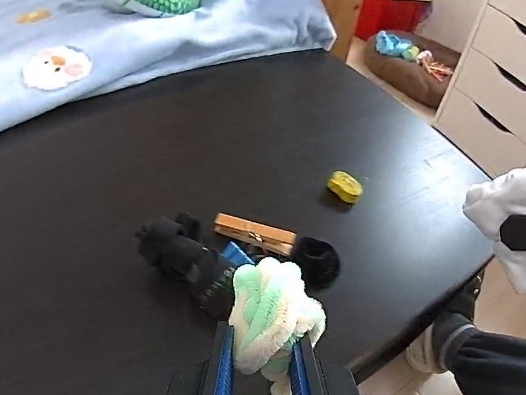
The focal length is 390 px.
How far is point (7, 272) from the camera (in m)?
0.26
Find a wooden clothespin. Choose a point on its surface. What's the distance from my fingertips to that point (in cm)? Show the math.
Where the fingertips would meet: at (261, 342), depth ≈ 13.1 cm
Wooden clothespin: at (273, 239), depth ≈ 29.2 cm
Ahead = object depth − fingertip depth = 29.2 − 13.1 = 16.1 cm
Right of the fingertips ≈ 0.9 cm
Down from the fingertips ≈ -3.6 cm
Total distance = √(ahead² + right² + down²) = √(16.1² + 0.9² + (-3.6)²) = 16.5 cm
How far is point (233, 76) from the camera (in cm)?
46.1
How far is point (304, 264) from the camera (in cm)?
27.9
